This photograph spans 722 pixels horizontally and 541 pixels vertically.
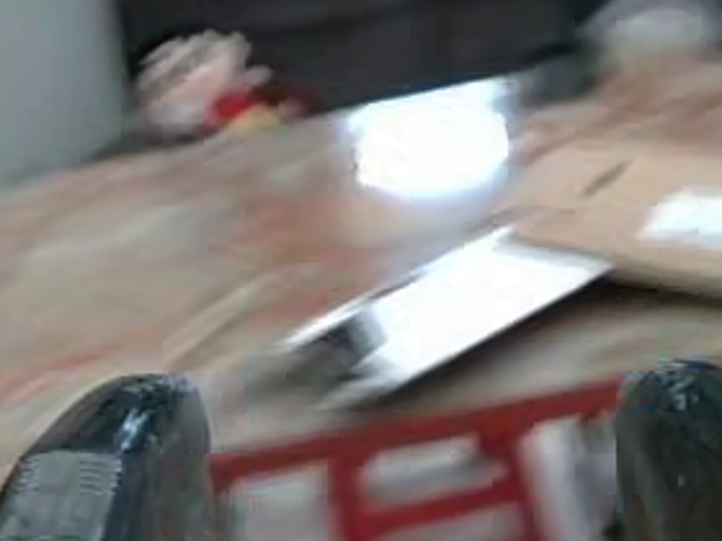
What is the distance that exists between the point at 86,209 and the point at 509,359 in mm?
618

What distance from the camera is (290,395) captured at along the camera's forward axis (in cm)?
49.4

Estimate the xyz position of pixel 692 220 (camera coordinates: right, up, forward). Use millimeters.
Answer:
(168, 25, 538)

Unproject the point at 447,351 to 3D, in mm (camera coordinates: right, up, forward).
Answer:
(37, -36, 456)

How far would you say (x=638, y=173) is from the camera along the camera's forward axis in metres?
0.591

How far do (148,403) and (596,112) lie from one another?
0.917 meters

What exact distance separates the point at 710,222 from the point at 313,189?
1.381 ft

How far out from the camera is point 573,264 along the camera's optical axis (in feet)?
1.709

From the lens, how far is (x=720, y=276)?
0.496 m

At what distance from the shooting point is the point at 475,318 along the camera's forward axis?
18.91 inches

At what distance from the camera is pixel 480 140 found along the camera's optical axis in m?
0.944

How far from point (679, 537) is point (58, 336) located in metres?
0.607

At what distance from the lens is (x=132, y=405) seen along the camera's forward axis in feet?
0.278

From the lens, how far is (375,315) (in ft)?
1.639

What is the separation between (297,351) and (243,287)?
0.142 m

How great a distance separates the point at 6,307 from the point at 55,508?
27.95 inches

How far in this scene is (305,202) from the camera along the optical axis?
0.857 metres

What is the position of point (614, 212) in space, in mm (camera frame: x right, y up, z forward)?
(133, 30, 554)
